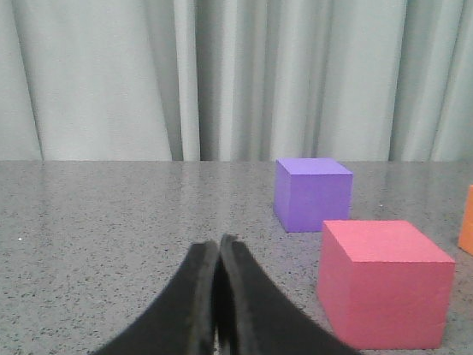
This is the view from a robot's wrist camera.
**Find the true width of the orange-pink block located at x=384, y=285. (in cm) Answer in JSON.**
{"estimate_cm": 8.5}

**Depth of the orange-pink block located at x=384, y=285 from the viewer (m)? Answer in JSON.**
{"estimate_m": 0.240}

